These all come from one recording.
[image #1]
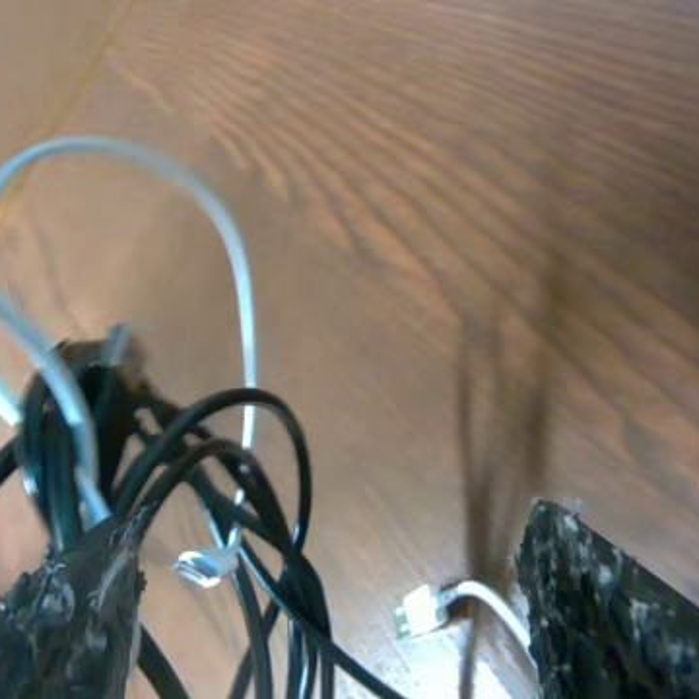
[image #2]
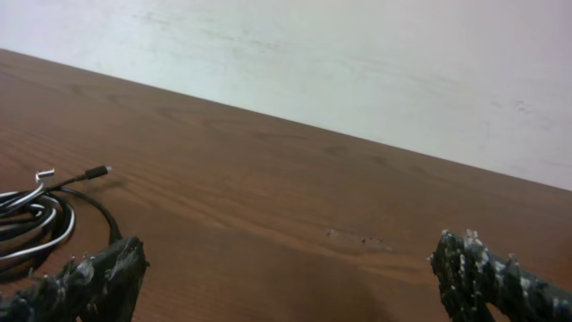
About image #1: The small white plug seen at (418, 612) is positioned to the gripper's right.
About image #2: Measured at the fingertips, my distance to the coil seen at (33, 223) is 293 millimetres.
